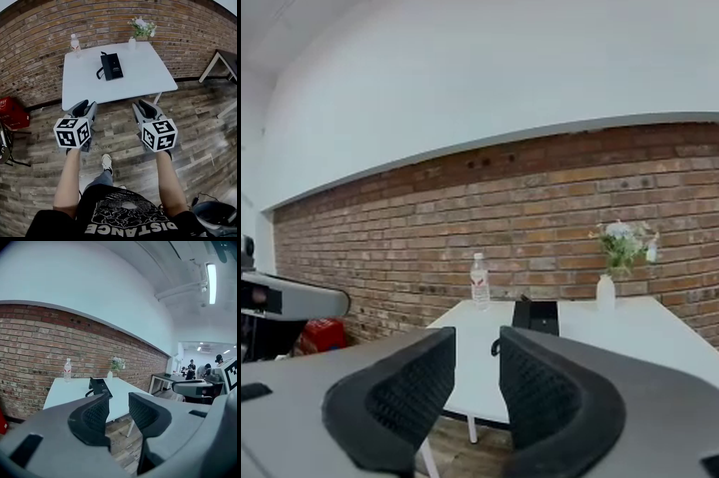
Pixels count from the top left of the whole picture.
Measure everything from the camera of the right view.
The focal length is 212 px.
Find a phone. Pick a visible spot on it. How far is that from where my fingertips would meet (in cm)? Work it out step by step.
Where the fingertips would meet: pixel (456, 325), depth ≈ 10.7 cm
Phone: pixel (534, 317), depth ≈ 52.4 cm
Forward = object depth − fingertip depth = 52.4 − 10.7 = 41.7 cm
Right of the fingertips ≈ 17.8 cm
Down from the fingertips ≈ 19.1 cm
Straight-line distance = √(forward² + right² + down²) = √(41.7² + 17.8² + 19.1²) = 49.2 cm
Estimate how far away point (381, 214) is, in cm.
120.6
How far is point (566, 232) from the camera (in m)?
0.821
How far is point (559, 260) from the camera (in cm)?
82.9
